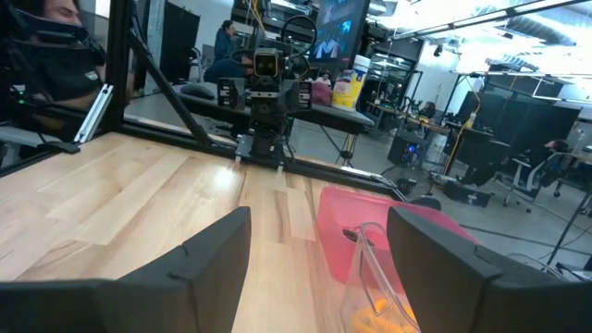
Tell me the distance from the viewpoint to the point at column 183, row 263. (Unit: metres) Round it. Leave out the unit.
0.06
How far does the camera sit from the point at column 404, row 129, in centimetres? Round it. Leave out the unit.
505
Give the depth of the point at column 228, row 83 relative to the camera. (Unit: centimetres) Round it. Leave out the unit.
57
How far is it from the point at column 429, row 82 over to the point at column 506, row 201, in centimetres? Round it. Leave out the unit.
228
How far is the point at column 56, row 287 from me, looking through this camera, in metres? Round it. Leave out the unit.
0.03
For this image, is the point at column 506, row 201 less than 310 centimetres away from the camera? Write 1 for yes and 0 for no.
0
